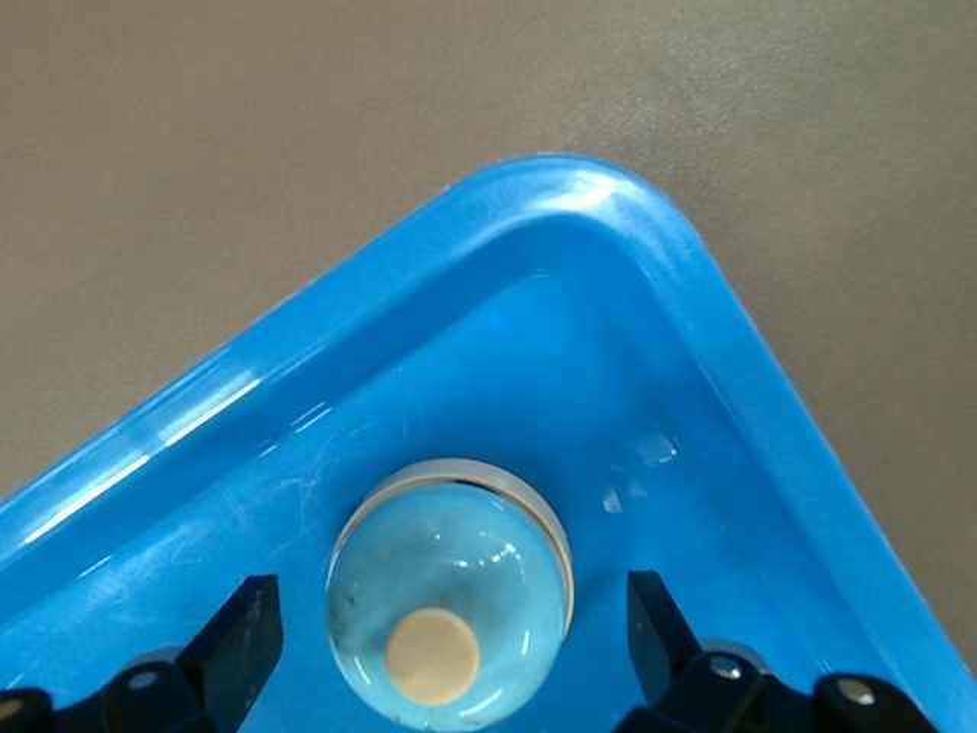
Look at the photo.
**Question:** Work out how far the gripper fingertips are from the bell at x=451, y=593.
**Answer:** 1.5 in

